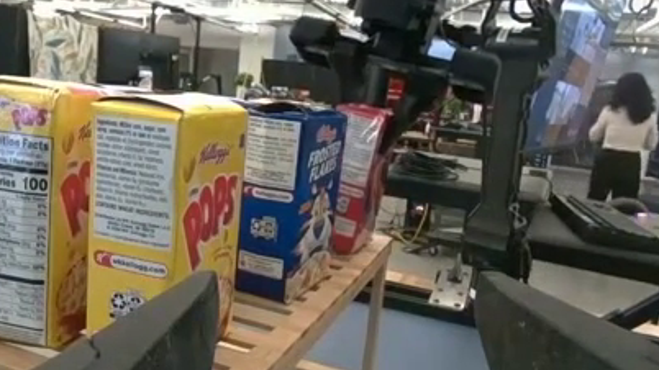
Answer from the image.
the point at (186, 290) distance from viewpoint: 9.2 centimetres
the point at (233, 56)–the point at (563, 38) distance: 439.1 centimetres
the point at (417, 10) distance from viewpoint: 44.4 centimetres
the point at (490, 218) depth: 73.7 centimetres
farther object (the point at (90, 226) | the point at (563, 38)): The point at (563, 38)
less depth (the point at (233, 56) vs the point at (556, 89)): The point at (556, 89)
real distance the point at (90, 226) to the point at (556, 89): 109.1 centimetres
